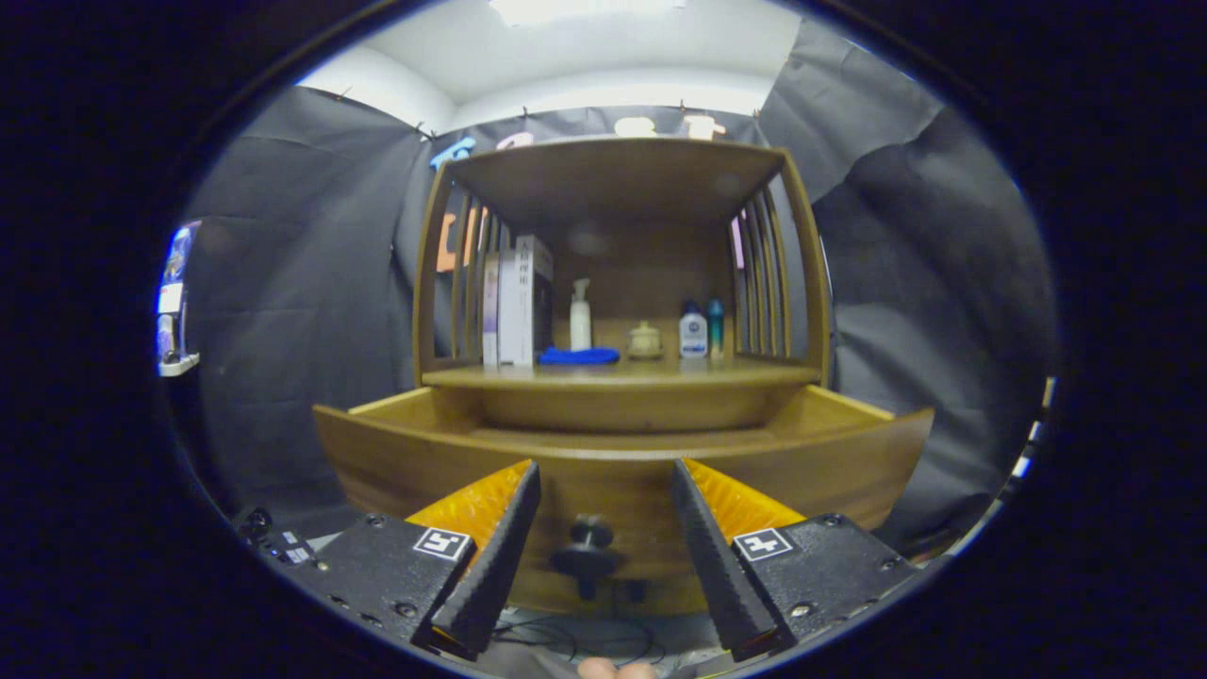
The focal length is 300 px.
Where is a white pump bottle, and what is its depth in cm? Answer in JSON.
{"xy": [580, 317], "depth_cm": 65.1}
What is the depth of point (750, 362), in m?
0.511
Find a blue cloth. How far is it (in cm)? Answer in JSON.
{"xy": [578, 355], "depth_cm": 55.4}
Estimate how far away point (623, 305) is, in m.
0.696
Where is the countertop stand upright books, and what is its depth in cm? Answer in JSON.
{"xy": [516, 303], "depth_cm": 54.4}
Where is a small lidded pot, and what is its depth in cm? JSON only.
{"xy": [645, 340], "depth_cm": 61.5}
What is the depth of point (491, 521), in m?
0.082
